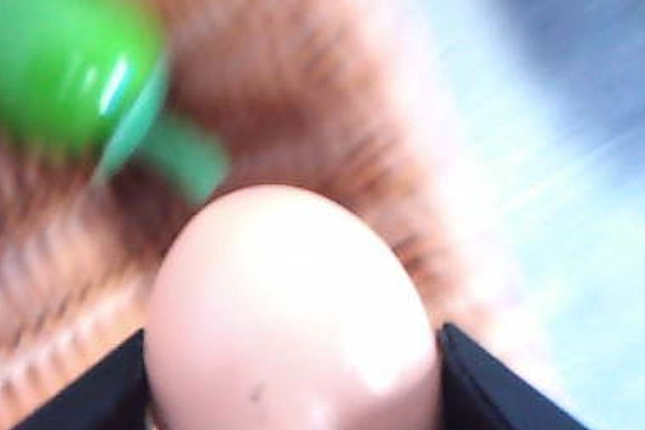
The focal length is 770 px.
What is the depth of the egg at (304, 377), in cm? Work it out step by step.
Actual size ≈ 4.1 cm
Opposite edges: (149, 377), (437, 377)
Size in the image = 437 - 149 = 288 px
Depth = focal length · actual size / size in the image = 770 · 4.1 / 288 = 11.0 cm
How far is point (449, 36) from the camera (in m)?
0.217
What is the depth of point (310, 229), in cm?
11.4
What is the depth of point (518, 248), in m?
0.227
